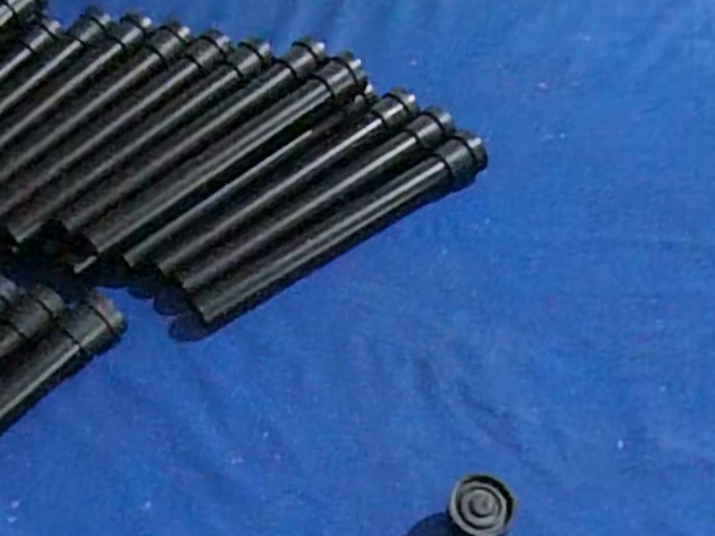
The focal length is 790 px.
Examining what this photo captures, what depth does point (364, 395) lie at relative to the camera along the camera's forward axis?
1.607 feet

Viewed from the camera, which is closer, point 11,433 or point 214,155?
point 11,433

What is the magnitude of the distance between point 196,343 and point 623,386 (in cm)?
27.0

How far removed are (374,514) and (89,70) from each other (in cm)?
41.6

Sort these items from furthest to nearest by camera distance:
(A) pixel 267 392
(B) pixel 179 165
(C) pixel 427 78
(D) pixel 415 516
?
1. (C) pixel 427 78
2. (B) pixel 179 165
3. (A) pixel 267 392
4. (D) pixel 415 516

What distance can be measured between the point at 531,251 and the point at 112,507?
0.33 m

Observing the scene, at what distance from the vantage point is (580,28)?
2.389 ft

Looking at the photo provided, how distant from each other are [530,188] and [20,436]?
396 millimetres

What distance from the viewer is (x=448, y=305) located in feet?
1.75

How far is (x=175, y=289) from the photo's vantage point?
0.53m

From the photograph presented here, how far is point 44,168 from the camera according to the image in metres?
0.57

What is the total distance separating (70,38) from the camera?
0.64 m

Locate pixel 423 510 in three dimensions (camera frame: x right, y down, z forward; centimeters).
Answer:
(3.8, 13.8, 44.5)

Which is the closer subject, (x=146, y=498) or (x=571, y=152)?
(x=146, y=498)

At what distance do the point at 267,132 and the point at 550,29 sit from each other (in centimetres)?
29.7

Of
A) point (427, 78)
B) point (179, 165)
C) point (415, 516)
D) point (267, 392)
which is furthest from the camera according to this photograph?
point (427, 78)

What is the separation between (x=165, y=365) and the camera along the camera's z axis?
49.6cm

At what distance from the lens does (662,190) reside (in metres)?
0.60

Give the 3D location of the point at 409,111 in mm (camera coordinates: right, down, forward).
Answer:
(40, -121, 620)

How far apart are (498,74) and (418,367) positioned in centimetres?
30.2

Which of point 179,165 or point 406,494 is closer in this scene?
point 406,494

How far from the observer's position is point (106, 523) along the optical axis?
17.28 inches

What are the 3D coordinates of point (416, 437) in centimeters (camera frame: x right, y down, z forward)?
(3.6, 10.2, 47.2)
